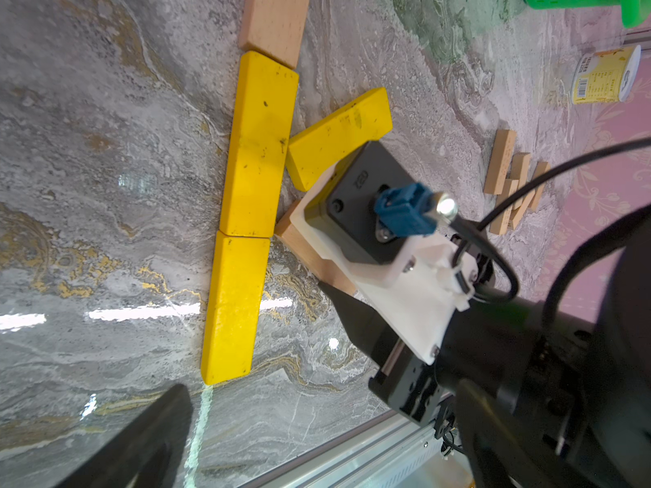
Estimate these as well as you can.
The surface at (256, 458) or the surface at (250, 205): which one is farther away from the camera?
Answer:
The surface at (256, 458) is further away.
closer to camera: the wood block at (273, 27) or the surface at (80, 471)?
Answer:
The surface at (80, 471), it seems.
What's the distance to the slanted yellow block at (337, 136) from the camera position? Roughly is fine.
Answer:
Somewhere near 18 centimetres.
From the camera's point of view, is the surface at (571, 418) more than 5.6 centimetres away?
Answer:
Yep.
